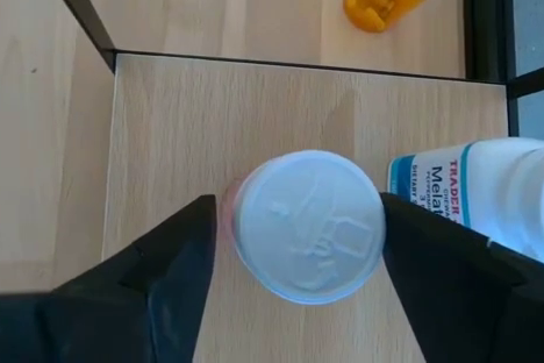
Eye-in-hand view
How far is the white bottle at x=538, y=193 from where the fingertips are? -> 65 millimetres from the fingertips.
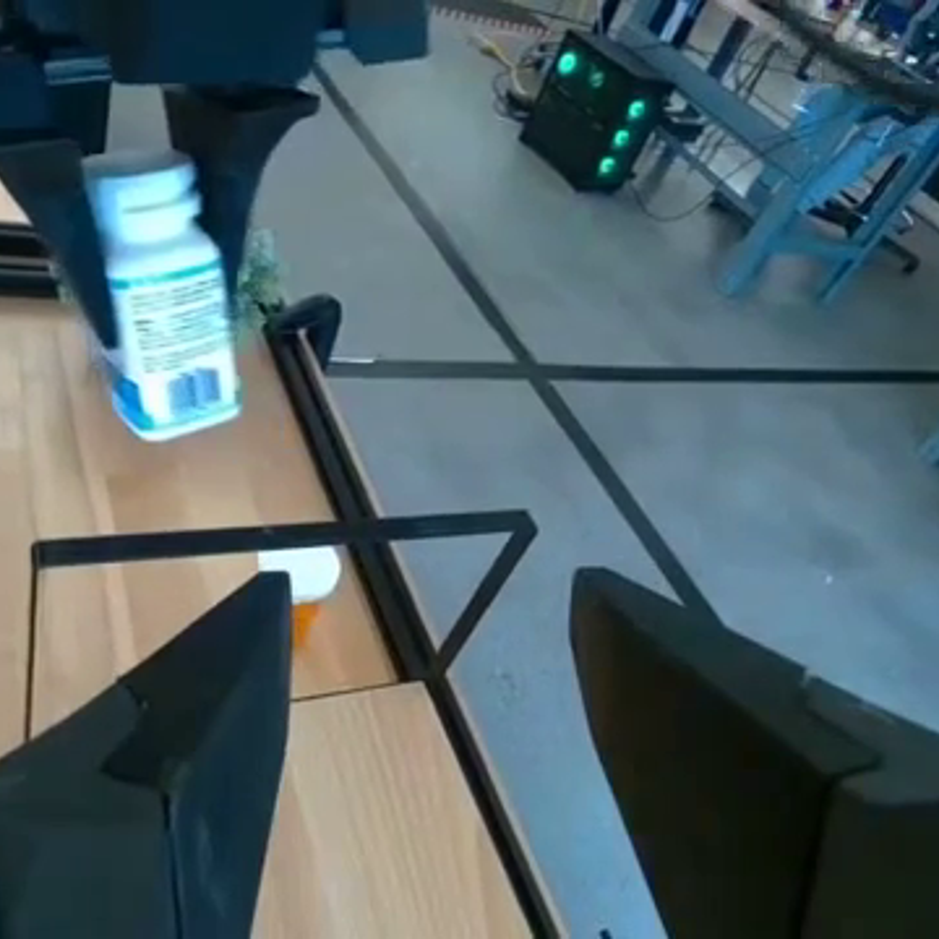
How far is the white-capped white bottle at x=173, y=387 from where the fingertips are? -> 184 millimetres from the fingertips.
